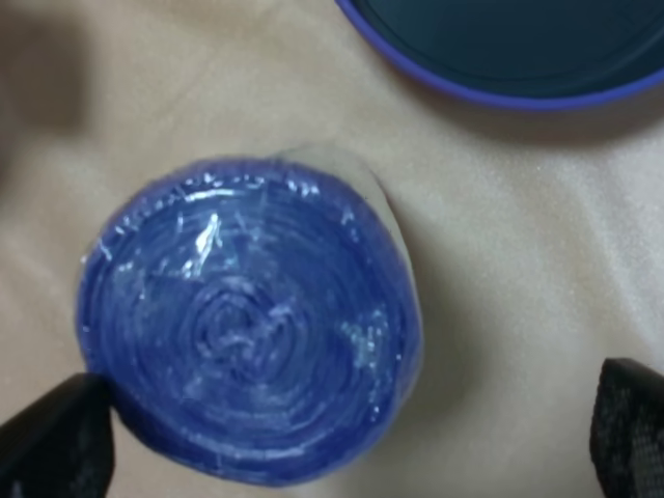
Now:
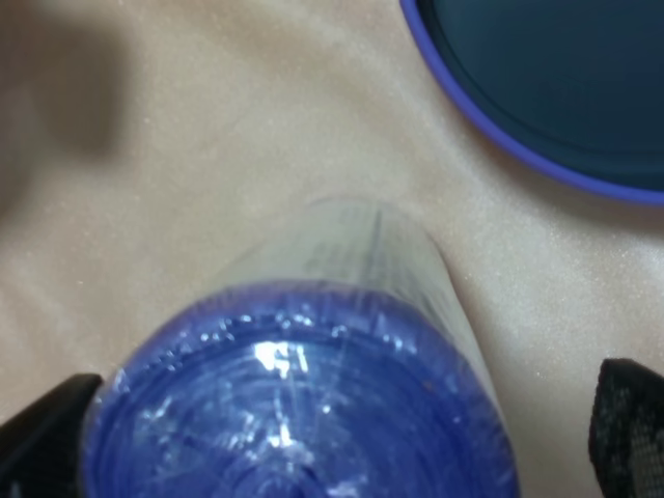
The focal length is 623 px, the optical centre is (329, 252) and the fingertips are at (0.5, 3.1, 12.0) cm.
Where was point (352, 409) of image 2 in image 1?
[276, 245]
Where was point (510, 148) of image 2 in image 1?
[420, 76]
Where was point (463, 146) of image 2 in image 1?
[388, 88]
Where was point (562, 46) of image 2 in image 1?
out of view
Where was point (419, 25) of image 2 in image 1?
out of view
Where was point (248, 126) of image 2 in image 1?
[198, 91]
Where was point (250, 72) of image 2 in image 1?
[196, 43]
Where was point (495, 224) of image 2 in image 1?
[424, 154]
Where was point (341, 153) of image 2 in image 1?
[283, 107]
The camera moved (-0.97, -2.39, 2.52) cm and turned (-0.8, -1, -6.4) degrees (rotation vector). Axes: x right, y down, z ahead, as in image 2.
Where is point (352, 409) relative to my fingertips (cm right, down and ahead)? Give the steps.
Same point in image 1: (276, 245)
Lens distortion: small
Corrected for the turn = (276, 245) rotated by (0.8, 1, 6.4) degrees = (288, 231)
Disparity in y = 231 - 409 = -178 px
Pixels from centre = 231 - 252 = -21 px
Depth = (focal length * move down - pixels from centre * move ahead) / disparity = (623 * (-2.39) - (-21) * 2.52) / (-178) = (-1488.97 - (-52.92)) / (-178) = -1436.05 / (-178) = 8.1 cm
Right of the camera = (x - centre x) * depth / focal length = (352 - 329) * 8.1 / 623 = 0.3 cm
Down from the camera = (y - centre y) * depth / focal length = (409 - 252) * 8.1 / 623 = 2.0 cm
Offset = (right, down, depth) - fingertips = (0.3, 2.0, 8.1) - (0.5, 3.1, 12.0) = (-0.2, -1.1, -3.9) cm
Would the fingertips close on that exact spot? no
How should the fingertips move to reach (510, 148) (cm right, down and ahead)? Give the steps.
Same point in image 1: (420, 76)
Lens distortion: small
Corrected for the turn = (420, 76) rotated by (0.8, 1, 6.4) degrees = (451, 78)
Disparity in y = 78 - 148 = -70 px
Pixels from centre = 78 - 252 = -174 px
Depth = (focal length * move down - pixels from centre * move ahead) / disparity = (623 * (-2.39) - (-174) * 2.52) / (-70) = (-1488.97 - (-438.48)) / (-70) = -1050.49 / (-70) = 15.0 cm
Right of the camera = (x - centre x) * depth / focal length = (510 - 329) * 15.0 / 623 = 4.4 cm
Down from the camera = (y - centre y) * depth / focal length = (148 - 252) * 15.0 / 623 = -2.5 cm
Offset = (right, down, depth) - fingertips = (4.4, -2.5, 15.0) - (0.5, 3.1, 12.0) = (3.9, -5.6, 3.0) cm
Would the fingertips close on that exact spot? no
